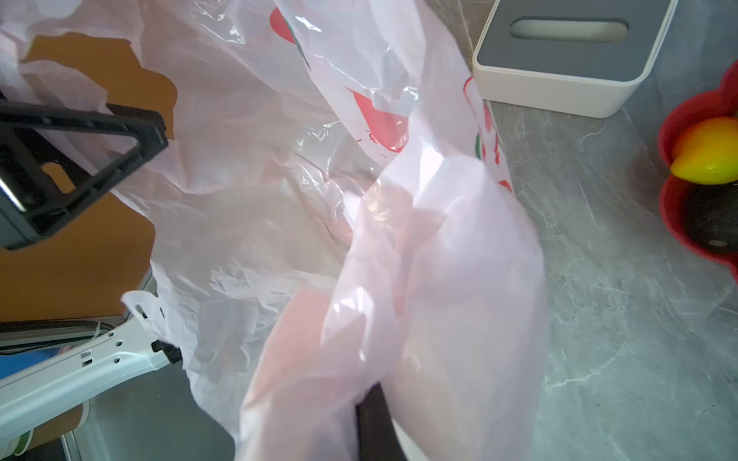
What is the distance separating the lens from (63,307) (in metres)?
0.520

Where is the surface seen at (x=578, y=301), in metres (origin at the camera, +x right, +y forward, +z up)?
(0.251, 0.297, -0.084)

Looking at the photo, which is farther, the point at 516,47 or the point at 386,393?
the point at 516,47

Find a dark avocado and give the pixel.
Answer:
(714,219)

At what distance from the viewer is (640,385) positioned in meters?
0.265

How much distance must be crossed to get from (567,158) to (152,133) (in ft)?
1.397

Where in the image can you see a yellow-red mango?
[706, 153]

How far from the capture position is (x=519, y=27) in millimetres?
330

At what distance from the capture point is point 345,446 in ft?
0.193

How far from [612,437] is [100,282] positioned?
86.6cm

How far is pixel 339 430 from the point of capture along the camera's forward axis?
2.45 inches

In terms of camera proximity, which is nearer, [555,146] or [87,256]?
[555,146]

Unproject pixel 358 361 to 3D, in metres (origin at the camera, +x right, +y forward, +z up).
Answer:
(-0.001, 0.071, -0.036)

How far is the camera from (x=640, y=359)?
269 mm

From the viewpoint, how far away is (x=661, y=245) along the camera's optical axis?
0.279 meters

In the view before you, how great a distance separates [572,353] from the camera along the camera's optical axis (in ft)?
0.952

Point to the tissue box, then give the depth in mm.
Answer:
[571, 52], 297 mm

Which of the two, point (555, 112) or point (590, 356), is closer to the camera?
point (590, 356)

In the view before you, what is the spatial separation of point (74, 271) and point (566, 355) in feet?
2.707

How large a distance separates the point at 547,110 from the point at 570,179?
0.311 ft
